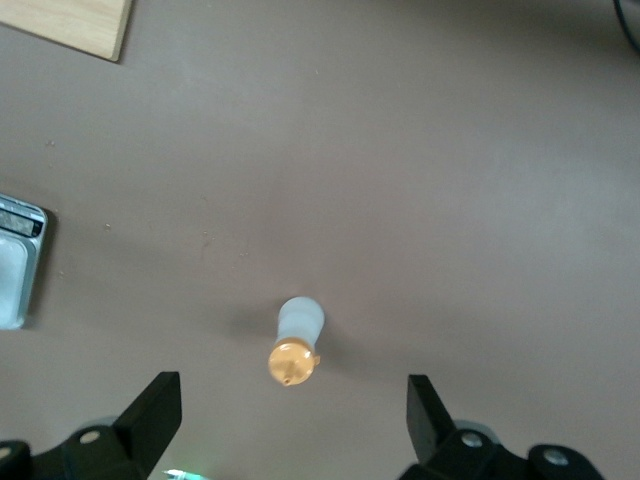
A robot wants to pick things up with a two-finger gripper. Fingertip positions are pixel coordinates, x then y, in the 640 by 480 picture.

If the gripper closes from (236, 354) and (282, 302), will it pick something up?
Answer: No

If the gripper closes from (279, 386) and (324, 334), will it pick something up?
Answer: Yes

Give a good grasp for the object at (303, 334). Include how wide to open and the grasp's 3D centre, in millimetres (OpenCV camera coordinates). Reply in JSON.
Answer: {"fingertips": [[272, 331], [315, 379]], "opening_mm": 82, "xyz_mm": [-35, 140, 477]}

